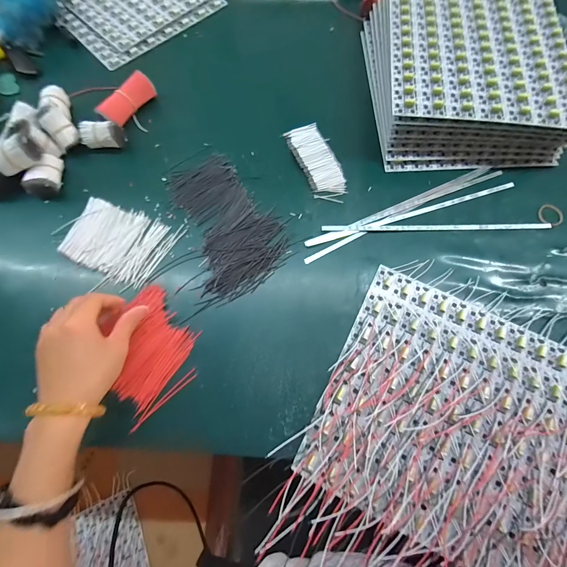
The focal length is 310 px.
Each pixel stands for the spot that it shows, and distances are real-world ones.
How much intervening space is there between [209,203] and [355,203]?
0.638 feet

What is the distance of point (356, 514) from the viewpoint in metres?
0.29

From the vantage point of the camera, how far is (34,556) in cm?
23.6

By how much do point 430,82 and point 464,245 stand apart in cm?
21.6

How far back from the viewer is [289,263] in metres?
0.38

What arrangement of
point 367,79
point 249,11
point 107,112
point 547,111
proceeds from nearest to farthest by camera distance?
point 547,111
point 107,112
point 367,79
point 249,11

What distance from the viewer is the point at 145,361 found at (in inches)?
13.32

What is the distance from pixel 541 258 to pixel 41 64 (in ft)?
2.59

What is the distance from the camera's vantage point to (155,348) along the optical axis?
34.4 centimetres

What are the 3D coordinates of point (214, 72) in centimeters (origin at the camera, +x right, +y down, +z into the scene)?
(-11.0, -33.7, 48.4)

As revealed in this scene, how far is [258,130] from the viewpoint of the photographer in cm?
45.0

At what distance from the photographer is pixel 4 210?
1.345 feet

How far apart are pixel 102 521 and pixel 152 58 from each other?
0.63 meters

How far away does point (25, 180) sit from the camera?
38.9cm

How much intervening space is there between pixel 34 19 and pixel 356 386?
72.3 centimetres

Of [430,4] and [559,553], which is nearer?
[559,553]

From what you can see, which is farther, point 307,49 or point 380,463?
point 307,49

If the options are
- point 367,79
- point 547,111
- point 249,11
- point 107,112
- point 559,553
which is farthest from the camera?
point 249,11

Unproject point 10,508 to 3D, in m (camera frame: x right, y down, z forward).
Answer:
(-0.208, 0.171, 0.240)

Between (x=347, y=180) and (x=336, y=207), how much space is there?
0.04 meters

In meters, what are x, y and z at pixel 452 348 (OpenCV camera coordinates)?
(0.186, 0.072, 0.334)

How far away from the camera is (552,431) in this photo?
30.5 cm

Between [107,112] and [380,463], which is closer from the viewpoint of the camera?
[380,463]
